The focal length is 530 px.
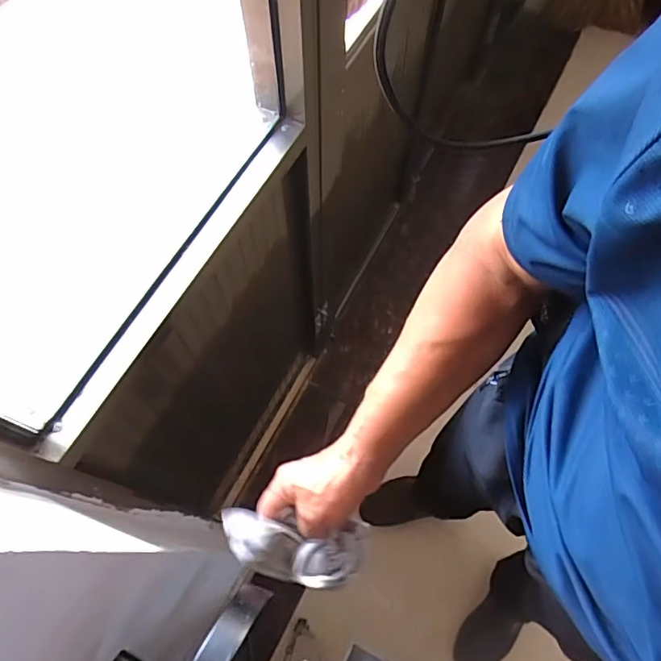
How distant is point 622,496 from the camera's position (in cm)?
28.8

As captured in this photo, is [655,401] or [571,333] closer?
[655,401]

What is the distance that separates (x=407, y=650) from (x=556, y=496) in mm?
1124

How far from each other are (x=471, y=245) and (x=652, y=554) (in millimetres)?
239

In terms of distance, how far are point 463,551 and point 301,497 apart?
0.921 m

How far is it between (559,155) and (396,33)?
111.6cm

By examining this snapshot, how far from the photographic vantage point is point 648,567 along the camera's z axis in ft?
0.917

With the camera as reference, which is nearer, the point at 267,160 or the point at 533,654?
the point at 267,160

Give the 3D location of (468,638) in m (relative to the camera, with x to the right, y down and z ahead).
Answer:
(0.295, 0.656, 1.125)

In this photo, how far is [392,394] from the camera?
0.456 metres

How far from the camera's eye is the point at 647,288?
239 millimetres

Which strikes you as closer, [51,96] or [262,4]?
[262,4]

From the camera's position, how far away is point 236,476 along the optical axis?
1261mm

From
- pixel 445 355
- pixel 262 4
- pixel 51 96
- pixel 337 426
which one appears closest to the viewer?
pixel 445 355

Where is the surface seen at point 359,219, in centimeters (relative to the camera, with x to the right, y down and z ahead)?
(8.6, -33.4, 158.9)

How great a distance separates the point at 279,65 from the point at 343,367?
0.925 metres

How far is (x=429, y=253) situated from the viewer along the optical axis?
167.1 cm

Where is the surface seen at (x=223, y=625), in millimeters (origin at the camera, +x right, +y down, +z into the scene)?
(-80, 221, 394)

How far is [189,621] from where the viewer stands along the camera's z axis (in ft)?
2.706

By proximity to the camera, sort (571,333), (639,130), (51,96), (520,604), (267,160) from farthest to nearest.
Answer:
1. (51,96)
2. (520,604)
3. (267,160)
4. (571,333)
5. (639,130)

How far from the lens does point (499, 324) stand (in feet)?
1.415

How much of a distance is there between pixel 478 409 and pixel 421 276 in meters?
1.090

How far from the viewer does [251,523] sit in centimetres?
52.0
